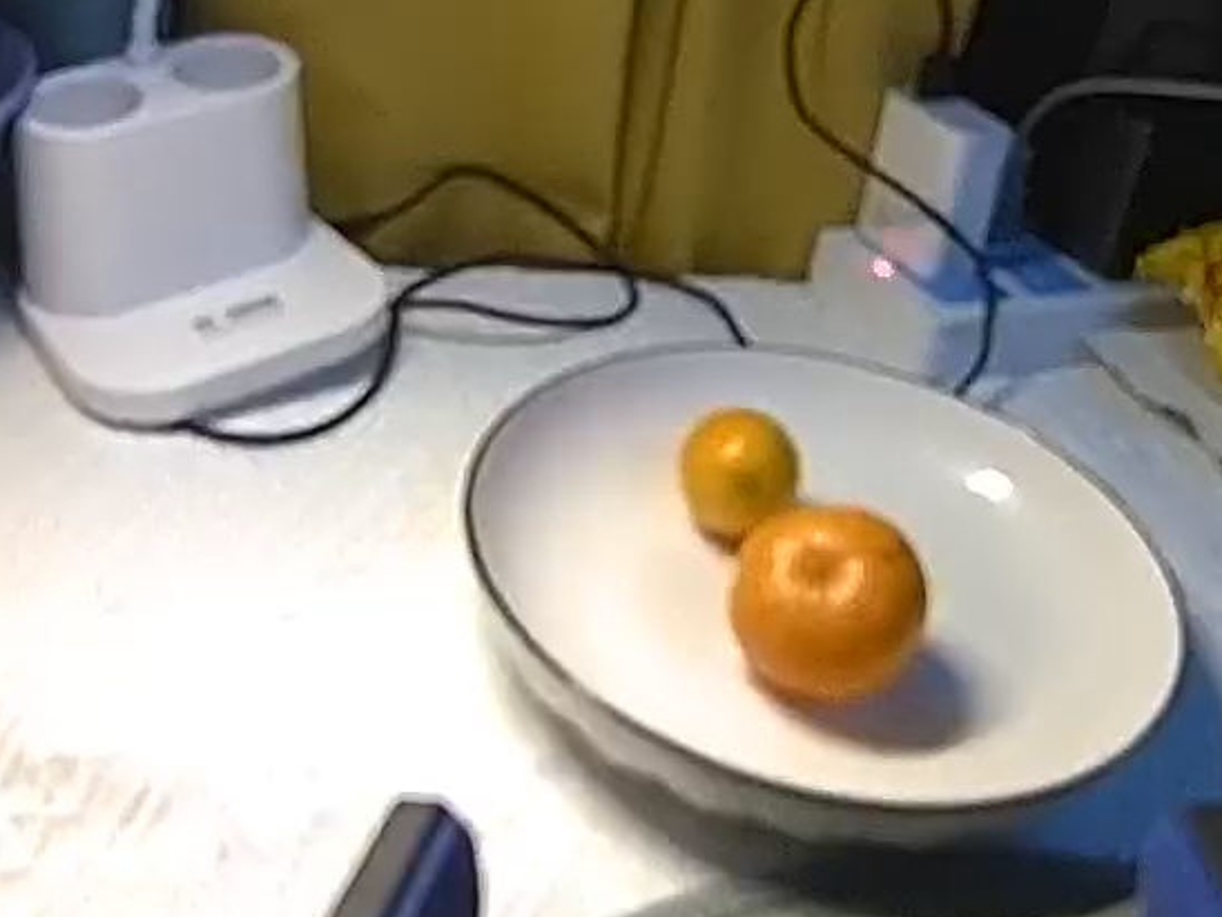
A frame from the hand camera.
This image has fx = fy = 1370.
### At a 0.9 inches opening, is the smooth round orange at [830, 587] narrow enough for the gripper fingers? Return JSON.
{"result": false}

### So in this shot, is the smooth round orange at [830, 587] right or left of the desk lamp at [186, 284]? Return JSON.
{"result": "right"}

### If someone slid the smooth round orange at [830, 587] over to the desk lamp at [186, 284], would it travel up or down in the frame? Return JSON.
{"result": "up"}

